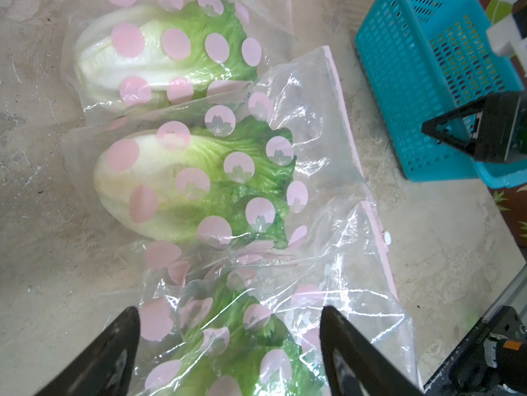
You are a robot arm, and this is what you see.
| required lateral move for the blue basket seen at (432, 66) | right |
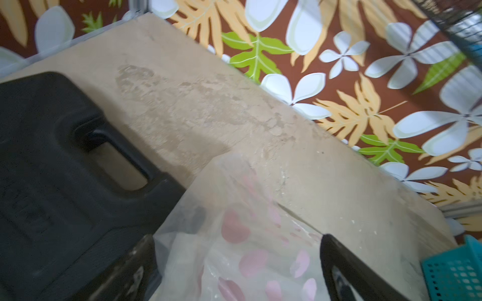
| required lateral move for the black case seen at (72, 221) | left |
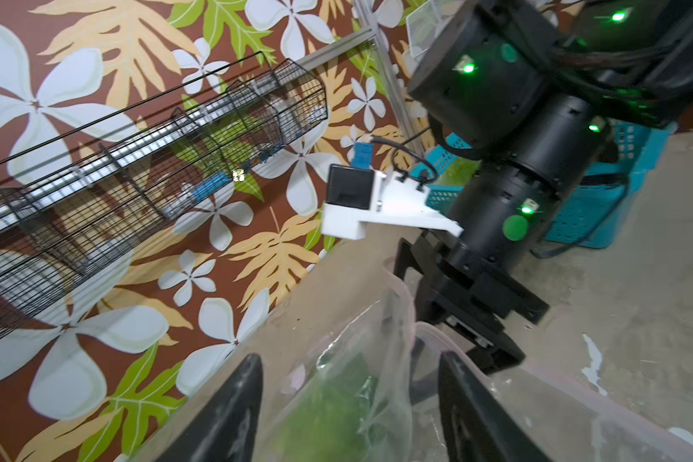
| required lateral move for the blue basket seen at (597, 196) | right |
